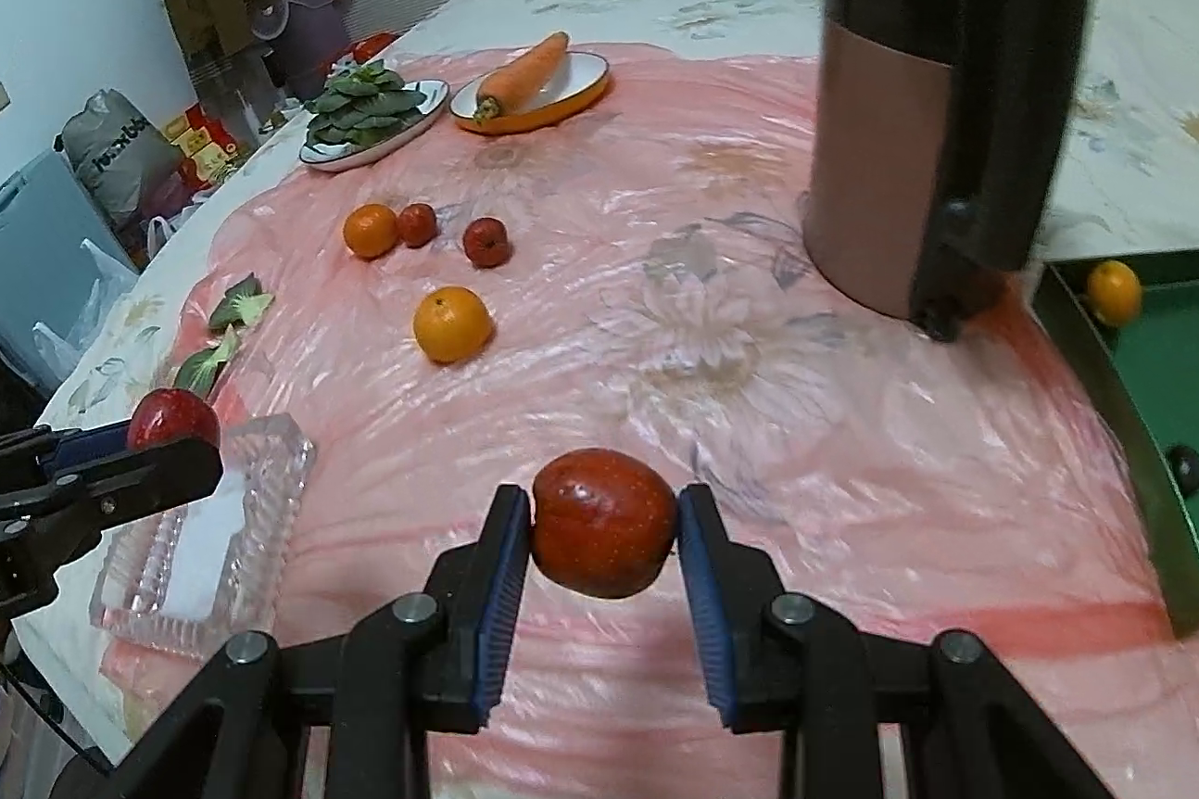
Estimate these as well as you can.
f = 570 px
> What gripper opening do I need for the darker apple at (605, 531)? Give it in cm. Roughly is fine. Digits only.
3
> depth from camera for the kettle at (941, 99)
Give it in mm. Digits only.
201
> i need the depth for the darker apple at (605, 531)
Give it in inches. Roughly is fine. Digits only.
4
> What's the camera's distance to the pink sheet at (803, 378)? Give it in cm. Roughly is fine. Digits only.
26
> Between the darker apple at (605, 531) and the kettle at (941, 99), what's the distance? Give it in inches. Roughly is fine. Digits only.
9
